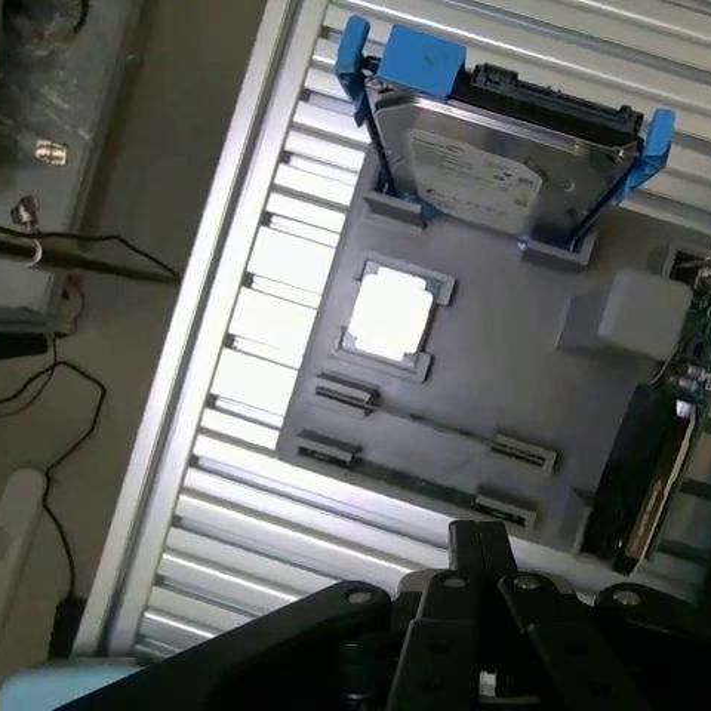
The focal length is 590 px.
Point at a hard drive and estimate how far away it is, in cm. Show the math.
Pixel: (479, 165)
Opposite edges: (355, 101), (631, 189)
Size in the image = √((631 - 355)² + (189 - 101)²) = 290 px
Physical size ≈ 11.0 cm
Depth = focal length × physical size / size in the image = 590 × 11.0 / 290 = 22.4 cm
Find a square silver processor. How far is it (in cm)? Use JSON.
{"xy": [391, 316], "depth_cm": 33.8}
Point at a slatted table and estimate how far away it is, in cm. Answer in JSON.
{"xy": [264, 319], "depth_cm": 36.4}
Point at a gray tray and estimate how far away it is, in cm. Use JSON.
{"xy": [510, 371], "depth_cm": 34.9}
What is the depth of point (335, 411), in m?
0.354
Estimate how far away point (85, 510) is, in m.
1.266
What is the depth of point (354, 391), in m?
0.332
